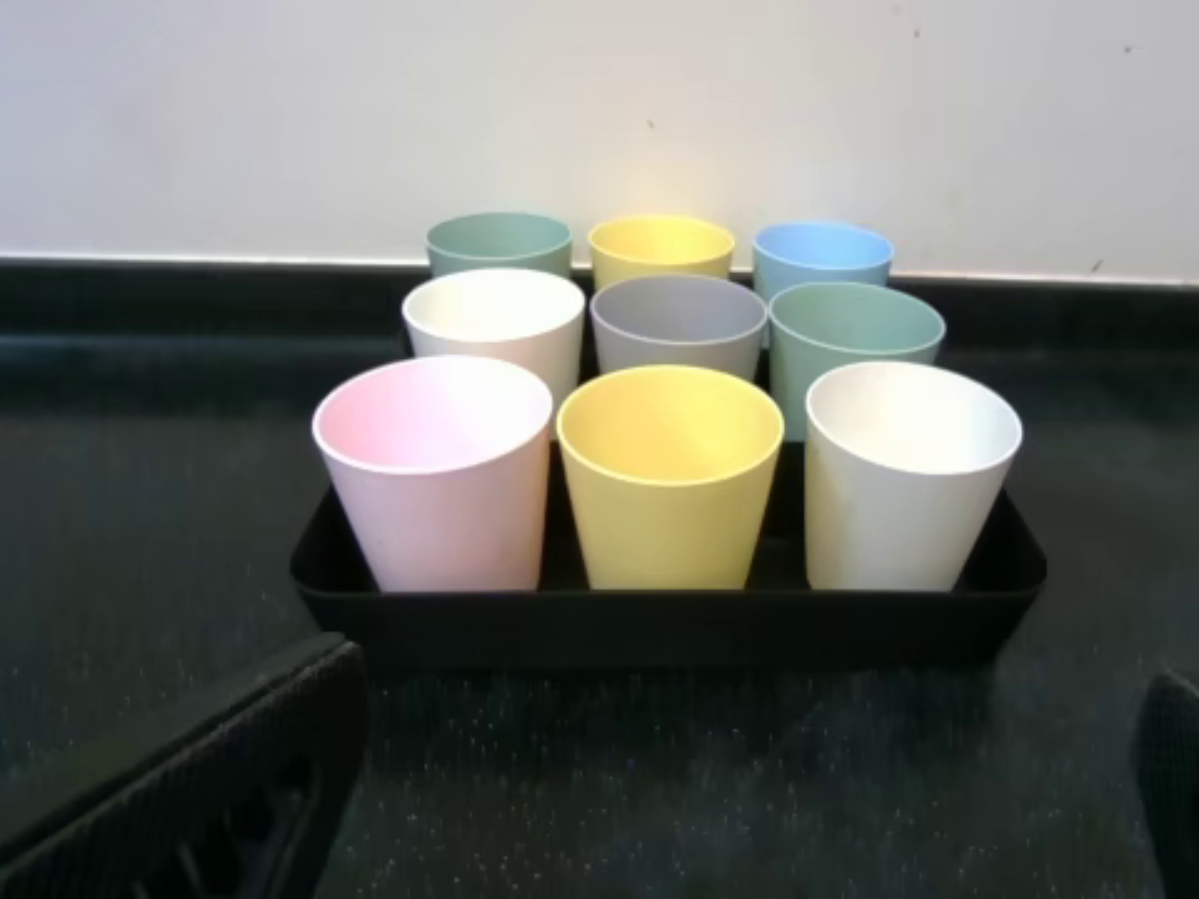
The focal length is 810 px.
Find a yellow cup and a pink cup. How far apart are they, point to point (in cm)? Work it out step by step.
Yellow cup: pixel (668, 428), depth ≈ 30.1 cm
Pink cup: pixel (430, 428), depth ≈ 29.6 cm
Offset across the image ≈ 8.7 cm
Depth offset = 30.1 − 29.6 = 0.5 cm
Straight-line distance = √(offset across the image² + depth offset²) = √(8.7² + 0.5²) = 8.7 cm
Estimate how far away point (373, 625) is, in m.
0.265
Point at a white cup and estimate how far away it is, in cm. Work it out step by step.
Pixel: (912, 440)
Opposite edges: (909, 587), (914, 365)
Apparent size = √((914 − 909)² + (587 − 365)²) = 222 px
Real size ≈ 8.4 cm
Depth = focal length × real size / apparent size = 810 × 8.4 / 222 = 30.6 cm
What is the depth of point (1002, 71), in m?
0.445
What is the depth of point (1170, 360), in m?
0.526
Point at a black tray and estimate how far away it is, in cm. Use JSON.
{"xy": [563, 625], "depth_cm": 27.1}
